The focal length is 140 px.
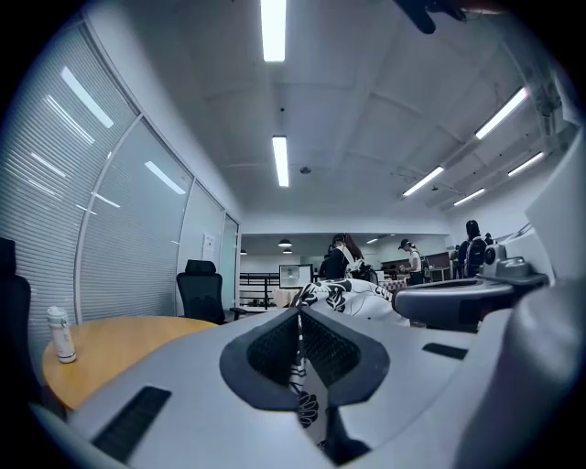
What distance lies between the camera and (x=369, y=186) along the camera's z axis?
12.803 feet

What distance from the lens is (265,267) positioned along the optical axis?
485.8 cm

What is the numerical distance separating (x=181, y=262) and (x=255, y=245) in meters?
3.549

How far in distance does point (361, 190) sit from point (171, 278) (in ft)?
15.862

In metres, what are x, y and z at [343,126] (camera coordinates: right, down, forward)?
(0.945, -2.138, 2.181)

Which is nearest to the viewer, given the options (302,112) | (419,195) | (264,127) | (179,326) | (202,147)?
(179,326)

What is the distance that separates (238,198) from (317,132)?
2.449m

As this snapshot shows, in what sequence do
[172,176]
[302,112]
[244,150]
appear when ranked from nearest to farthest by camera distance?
[172,176]
[302,112]
[244,150]

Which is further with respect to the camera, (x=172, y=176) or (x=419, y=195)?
(x=419, y=195)

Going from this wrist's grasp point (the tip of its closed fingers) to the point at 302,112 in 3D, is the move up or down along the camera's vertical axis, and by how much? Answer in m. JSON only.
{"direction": "up", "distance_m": 2.248}

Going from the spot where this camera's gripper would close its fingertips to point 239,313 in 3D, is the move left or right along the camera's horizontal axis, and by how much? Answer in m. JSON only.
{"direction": "left", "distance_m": 0.585}

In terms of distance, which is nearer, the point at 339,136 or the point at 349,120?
the point at 349,120

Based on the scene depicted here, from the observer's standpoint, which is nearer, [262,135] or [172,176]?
[172,176]

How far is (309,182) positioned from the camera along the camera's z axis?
3.852m

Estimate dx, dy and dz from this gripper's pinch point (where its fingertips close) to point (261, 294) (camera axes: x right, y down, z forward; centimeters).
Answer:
(-92.8, 152.6, 345.2)

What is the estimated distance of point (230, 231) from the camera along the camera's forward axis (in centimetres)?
307.2

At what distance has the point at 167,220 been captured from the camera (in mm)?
1190

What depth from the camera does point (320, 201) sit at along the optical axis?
3910 mm

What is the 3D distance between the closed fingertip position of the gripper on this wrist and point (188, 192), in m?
2.119

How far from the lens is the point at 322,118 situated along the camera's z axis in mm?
2055

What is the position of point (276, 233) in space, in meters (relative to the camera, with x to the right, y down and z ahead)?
(-0.515, -0.102, 3.714)

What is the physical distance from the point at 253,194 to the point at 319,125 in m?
2.579

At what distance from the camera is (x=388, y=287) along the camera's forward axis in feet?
8.034

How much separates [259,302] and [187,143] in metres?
3.735

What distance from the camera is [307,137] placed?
8.126 feet

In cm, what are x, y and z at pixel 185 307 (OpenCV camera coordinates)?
(-107.6, 69.3, 105.8)

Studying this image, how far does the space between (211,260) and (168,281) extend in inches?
39.48
